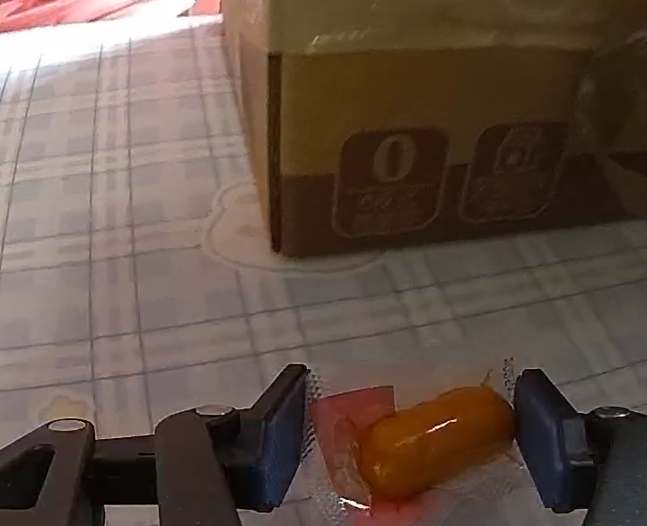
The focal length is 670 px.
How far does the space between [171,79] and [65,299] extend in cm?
14.4

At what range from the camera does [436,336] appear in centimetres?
21.4

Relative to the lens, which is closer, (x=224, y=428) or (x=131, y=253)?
(x=224, y=428)

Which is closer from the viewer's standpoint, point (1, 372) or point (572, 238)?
point (1, 372)

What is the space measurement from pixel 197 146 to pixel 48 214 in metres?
0.070

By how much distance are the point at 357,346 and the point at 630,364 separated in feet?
0.301

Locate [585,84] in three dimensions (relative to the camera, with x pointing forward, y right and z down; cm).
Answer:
(19.7, 8.3, -5.7)

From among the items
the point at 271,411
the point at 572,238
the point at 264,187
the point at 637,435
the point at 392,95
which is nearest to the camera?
the point at 637,435

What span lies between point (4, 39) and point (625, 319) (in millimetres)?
359

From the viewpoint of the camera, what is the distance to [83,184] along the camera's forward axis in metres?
0.258

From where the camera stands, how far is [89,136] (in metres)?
0.280

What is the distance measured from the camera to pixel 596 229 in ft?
0.824

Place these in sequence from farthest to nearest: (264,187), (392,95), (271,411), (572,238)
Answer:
(572,238) > (264,187) > (392,95) > (271,411)

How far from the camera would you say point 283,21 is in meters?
0.168

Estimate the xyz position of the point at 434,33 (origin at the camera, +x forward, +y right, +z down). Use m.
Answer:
(0.177, 0.030, -0.064)

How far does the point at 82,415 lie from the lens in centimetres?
18.7

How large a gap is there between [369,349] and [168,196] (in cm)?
10.2

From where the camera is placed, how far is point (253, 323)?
0.702 feet

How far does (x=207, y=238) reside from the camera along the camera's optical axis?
240 millimetres

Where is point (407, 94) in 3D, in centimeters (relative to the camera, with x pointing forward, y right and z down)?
(19.1, 2.4, -4.9)

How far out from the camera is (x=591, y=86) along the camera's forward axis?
7.80 inches

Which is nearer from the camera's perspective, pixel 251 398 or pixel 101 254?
pixel 251 398

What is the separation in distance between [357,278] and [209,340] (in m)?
0.055
